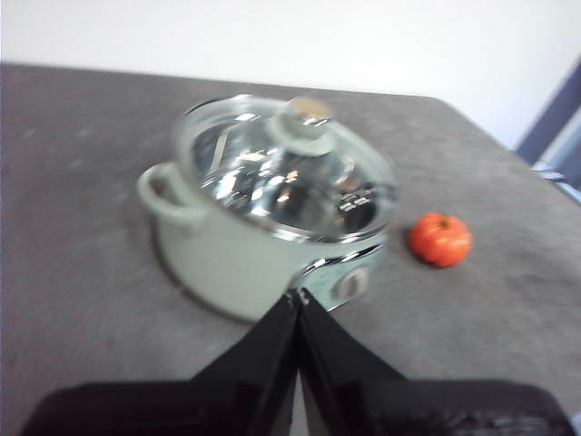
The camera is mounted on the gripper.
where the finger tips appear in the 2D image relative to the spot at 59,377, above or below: above
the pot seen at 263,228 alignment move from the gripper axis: 1.1 inches left, then 2.1 inches down
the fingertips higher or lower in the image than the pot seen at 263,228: lower
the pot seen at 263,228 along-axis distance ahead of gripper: 7.8 inches
